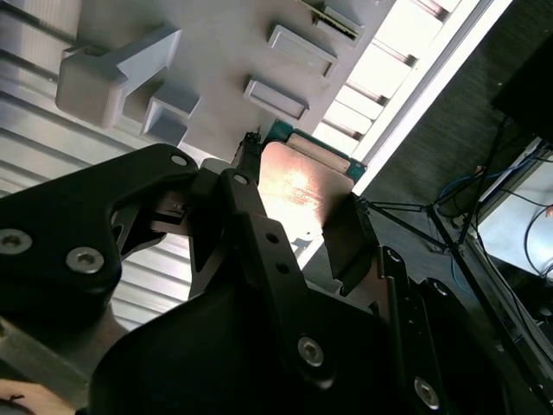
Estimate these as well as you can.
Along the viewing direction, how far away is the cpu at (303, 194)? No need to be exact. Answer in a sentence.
In camera coordinates, the cpu at (303, 194) has a depth of 148 mm.
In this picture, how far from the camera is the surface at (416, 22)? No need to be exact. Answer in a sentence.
Measured from the camera, the surface at (416, 22) is 277 mm away.
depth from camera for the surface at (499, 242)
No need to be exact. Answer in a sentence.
Along the camera's viewing axis, the surface at (499, 242) is 1316 mm out.
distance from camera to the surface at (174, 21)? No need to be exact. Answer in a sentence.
In this image, the depth of the surface at (174, 21) is roughly 275 mm.
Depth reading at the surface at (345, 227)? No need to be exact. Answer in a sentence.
In camera coordinates, the surface at (345, 227) has a depth of 145 mm.
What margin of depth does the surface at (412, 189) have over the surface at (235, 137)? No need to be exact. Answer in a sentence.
Depth-wise, the surface at (412, 189) exceeds the surface at (235, 137) by 1014 mm.
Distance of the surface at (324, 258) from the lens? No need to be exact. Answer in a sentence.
The surface at (324, 258) lies at roughly 1573 mm from the camera.
